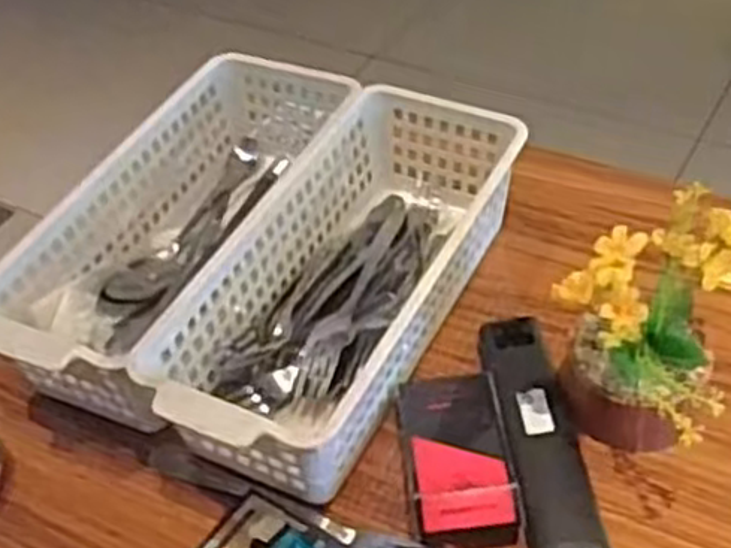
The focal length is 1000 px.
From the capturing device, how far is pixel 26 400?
24.97 inches

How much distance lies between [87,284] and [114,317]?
29 mm

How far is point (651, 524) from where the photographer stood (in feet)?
1.793

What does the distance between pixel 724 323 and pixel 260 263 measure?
29.6 cm

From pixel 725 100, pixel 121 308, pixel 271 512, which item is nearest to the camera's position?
pixel 271 512

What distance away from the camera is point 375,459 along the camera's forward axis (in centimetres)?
59.9

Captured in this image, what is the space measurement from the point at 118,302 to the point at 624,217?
1.190ft

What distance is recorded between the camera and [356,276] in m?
0.661

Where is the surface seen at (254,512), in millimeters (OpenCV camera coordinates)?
(-59, 127, 539)

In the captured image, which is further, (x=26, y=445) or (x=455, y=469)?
(x=26, y=445)

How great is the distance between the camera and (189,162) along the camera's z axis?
0.737 meters

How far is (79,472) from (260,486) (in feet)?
0.382

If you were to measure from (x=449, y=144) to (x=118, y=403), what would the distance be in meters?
0.280

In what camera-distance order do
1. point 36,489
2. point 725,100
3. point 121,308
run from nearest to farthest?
point 36,489
point 121,308
point 725,100

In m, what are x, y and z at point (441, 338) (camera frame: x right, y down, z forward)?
(0.050, 0.042, 0.652)

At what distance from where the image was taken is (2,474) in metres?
0.596

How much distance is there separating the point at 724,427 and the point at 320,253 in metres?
0.284

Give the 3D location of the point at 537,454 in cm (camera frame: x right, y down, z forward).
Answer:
(9.8, 10.3, 56.7)

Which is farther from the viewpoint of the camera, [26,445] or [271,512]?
[26,445]

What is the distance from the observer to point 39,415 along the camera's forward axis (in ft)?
2.068

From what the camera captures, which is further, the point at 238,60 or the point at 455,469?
the point at 238,60

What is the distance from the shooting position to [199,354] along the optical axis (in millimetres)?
591

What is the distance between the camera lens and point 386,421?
60.6cm
